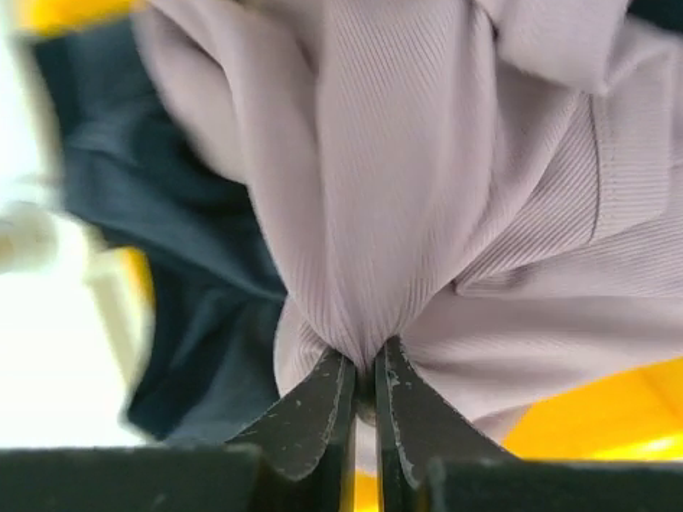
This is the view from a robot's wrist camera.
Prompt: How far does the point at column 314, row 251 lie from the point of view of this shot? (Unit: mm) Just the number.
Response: 138

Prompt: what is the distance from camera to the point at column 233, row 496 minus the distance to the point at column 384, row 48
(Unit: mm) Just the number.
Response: -111

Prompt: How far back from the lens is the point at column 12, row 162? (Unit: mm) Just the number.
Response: 282

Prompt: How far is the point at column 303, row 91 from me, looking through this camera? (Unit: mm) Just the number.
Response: 157

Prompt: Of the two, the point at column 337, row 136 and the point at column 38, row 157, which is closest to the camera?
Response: point at column 337, row 136

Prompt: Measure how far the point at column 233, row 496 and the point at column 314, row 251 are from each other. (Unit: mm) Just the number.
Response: 107

